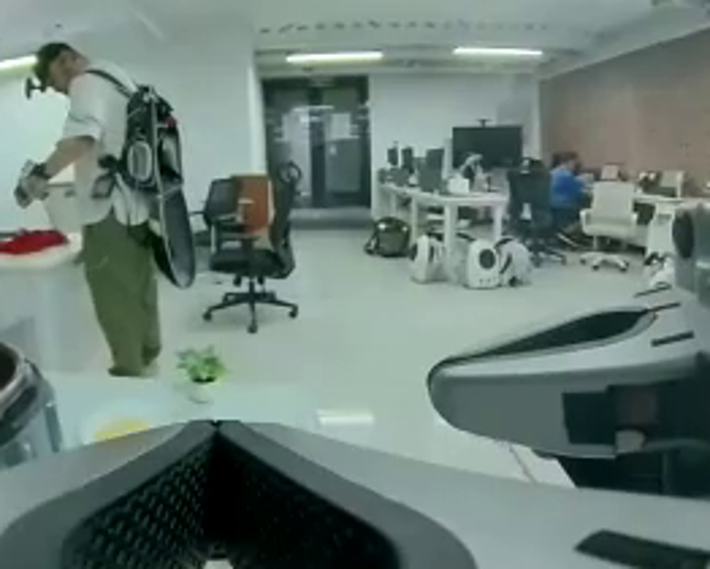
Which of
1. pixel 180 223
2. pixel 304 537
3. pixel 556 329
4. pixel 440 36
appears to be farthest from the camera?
pixel 440 36

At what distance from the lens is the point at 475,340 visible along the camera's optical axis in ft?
9.185

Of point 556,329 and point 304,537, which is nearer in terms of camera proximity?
point 304,537

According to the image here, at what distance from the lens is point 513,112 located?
4.971 m

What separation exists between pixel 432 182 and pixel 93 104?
12.180 ft

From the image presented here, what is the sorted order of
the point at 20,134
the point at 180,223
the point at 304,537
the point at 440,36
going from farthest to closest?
1. the point at 440,36
2. the point at 20,134
3. the point at 180,223
4. the point at 304,537

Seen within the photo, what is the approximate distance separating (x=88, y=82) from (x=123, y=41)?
141.91 inches

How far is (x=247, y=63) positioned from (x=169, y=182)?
3258mm

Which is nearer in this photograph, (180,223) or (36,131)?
(180,223)

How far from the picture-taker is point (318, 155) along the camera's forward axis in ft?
15.438

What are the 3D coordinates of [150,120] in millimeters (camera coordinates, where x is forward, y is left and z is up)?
(1259, 709, 588)

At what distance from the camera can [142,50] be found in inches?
145.16

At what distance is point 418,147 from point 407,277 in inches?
70.95

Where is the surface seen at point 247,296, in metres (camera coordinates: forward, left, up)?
(2.949, 0.765, -0.101)

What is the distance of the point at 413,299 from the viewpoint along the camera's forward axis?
3.507 meters

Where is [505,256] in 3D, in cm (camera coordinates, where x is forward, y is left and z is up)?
(383.6, -135.1, 23.0)

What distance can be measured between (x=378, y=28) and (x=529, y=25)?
6.445 ft

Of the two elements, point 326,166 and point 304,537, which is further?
point 326,166

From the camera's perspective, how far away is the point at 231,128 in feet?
13.629

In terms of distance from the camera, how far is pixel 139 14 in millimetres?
3045

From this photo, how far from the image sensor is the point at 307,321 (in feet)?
9.743

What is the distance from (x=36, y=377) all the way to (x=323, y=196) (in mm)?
4630

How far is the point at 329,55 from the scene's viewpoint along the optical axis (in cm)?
434.5
